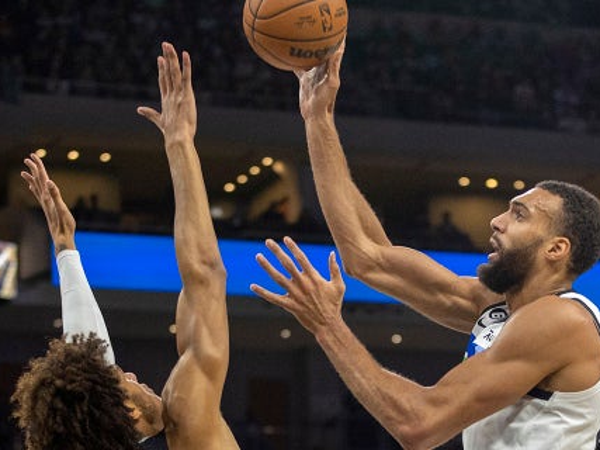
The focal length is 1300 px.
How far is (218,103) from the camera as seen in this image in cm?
2094

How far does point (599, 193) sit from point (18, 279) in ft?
37.2

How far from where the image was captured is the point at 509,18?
84.7 ft

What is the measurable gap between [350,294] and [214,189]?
5.07 meters

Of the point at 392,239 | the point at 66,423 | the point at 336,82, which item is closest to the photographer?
the point at 66,423

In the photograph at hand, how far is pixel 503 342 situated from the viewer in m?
3.59

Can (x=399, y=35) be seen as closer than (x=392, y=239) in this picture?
No

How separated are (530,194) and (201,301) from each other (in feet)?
3.45

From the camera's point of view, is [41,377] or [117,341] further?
[117,341]

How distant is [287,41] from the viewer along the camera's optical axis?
4805 millimetres

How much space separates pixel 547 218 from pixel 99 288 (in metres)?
15.6

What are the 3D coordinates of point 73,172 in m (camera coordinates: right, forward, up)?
(-4.01, 23.14, 0.93)

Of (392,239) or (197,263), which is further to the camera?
(392,239)

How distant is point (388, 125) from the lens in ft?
71.3

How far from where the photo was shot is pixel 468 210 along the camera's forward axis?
79.9 ft

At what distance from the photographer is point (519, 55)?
24069mm

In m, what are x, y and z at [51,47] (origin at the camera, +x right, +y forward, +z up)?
(-3.96, 20.76, 2.83)

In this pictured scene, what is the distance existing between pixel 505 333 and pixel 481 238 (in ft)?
62.5

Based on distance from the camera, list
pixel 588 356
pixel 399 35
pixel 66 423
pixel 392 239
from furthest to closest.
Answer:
pixel 399 35 → pixel 392 239 → pixel 588 356 → pixel 66 423

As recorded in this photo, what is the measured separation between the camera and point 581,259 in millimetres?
3892

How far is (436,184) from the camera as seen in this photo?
78.9 feet

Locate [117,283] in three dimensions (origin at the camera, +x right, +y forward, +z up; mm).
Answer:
(-2675, 19091, -854)

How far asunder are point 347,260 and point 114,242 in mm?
14501
